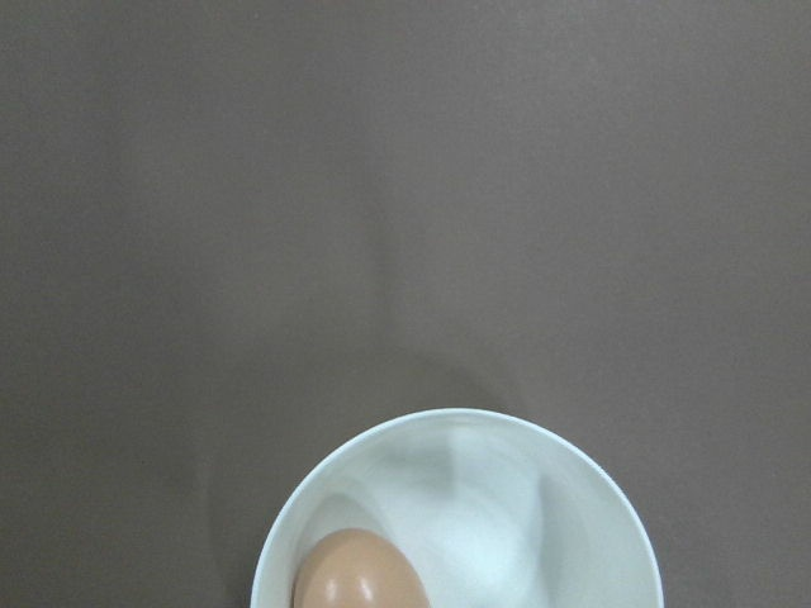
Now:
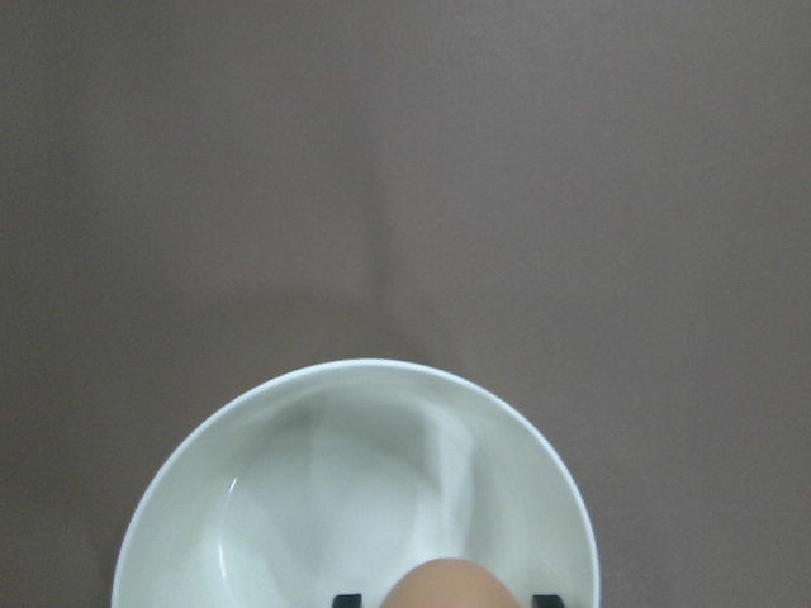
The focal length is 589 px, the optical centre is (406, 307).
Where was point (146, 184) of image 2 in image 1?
[248, 258]
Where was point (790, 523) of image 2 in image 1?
out of view
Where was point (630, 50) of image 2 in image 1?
[665, 111]
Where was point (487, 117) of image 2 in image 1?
[536, 181]
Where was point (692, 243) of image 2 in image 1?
[733, 283]
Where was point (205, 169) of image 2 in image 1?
[296, 242]
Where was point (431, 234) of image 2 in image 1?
[491, 288]
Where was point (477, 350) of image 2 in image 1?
[537, 388]
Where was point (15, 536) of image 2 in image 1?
[152, 560]
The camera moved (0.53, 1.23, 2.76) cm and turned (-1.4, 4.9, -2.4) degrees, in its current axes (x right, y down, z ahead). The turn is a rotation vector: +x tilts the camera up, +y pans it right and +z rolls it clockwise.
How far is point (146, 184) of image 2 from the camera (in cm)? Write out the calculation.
In image 1: (248, 258)
Lens distortion: small
With the camera's turn undone = (248, 258) rotated by (1.4, -4.9, 2.4) degrees = (195, 234)
Disparity in y = 234 − 184 = 50 px
Pixels from centre = 234 − 307 = -73 px
Depth = (focal length × move down − pixels from centre × move ahead) ÷ disparity = (589 × 1.23 − (-73) × 2.76) ÷ 50 = (724.47 − (-201.48)) ÷ 50 = 925.95 ÷ 50 = 18.5 cm
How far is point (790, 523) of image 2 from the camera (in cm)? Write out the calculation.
In image 1: out of view, so can't triangulate
Estimated depth ≈ 21.0 cm
